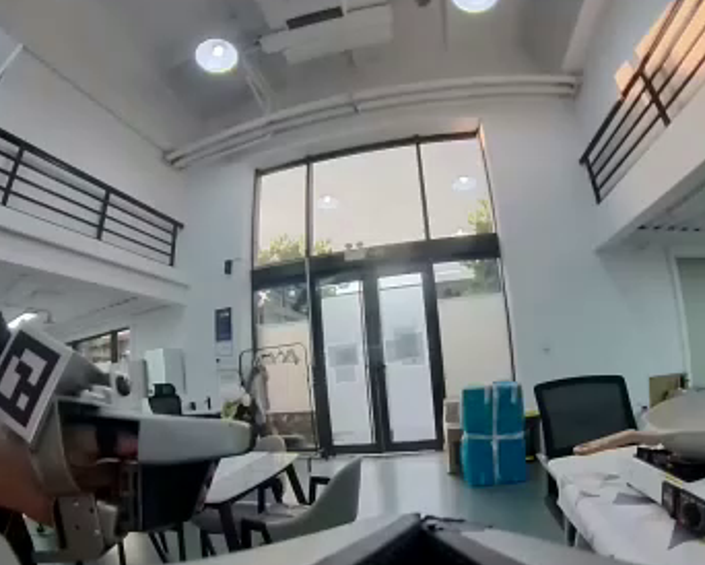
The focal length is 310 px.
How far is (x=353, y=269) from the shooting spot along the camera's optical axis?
4.448 meters

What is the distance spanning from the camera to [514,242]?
12.113 ft

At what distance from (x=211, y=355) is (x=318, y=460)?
7.078 feet

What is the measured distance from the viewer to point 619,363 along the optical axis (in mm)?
2850

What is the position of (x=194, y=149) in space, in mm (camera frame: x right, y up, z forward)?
(-2534, 2172, 4950)

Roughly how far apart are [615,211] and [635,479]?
3.510 meters

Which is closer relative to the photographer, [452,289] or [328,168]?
[452,289]

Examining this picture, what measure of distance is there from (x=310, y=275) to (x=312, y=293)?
275 millimetres

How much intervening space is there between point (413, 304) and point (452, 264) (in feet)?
2.469

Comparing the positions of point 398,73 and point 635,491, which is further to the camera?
point 398,73

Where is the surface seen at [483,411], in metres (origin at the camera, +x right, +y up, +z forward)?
(1.098, -1.074, 2.317)

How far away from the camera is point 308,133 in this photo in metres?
4.791

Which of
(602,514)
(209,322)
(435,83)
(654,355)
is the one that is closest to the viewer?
(602,514)

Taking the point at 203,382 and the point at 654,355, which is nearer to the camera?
the point at 654,355

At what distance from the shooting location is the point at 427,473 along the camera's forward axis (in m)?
2.699

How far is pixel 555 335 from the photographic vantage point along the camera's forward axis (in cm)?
321.8

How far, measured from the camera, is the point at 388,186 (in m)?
4.654

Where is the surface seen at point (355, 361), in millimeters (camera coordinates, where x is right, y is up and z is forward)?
(23, -1049, 4098)

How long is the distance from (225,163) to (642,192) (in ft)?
18.904

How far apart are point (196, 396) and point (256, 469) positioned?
3744mm

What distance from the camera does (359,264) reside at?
4.438 metres

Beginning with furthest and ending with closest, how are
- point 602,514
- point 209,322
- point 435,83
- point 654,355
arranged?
point 209,322, point 435,83, point 654,355, point 602,514

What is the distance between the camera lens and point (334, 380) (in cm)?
411.1
